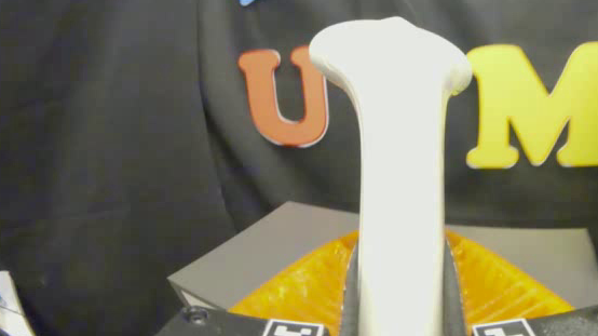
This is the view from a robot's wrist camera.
Input: Check: the grey table seen at column 247, row 257 nearer than 0.3 metres to camera? Answer yes or no.
Output: no
Input: How far is the point at column 587, row 46 from where the picture was taken?
Output: 0.461 metres
Input: Less than 1.8 metres from the camera: is that where the point at column 182, row 142 is? Answer yes or no.
Output: yes
